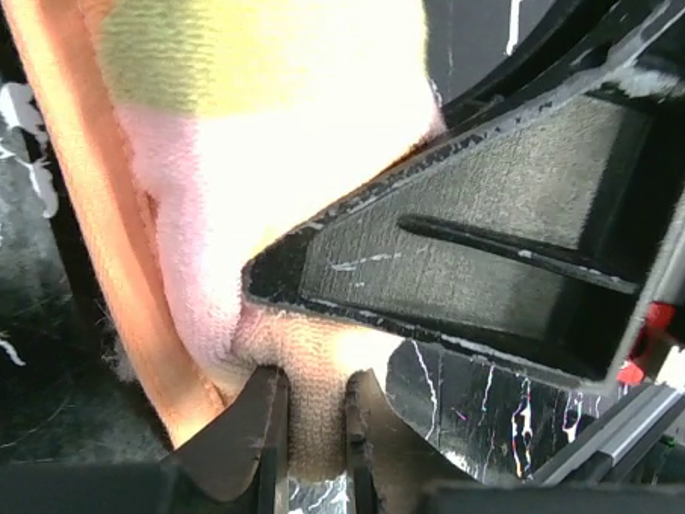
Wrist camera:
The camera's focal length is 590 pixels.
the point at [229, 21]/the point at [384, 342] farther from lens - The point at [384, 342].
viewer distance to the point at [554, 124] - 11.7cm.
the point at [392, 490] camera range - 6.9cm.
the point at [126, 171] camera range - 12.3cm.
the point at [384, 342] → the point at [126, 171] length - 6.6cm.
the point at [564, 318] distance from lens - 13.0cm.
Euclidean distance the point at [229, 21] to the point at [554, 124] - 6.4cm.
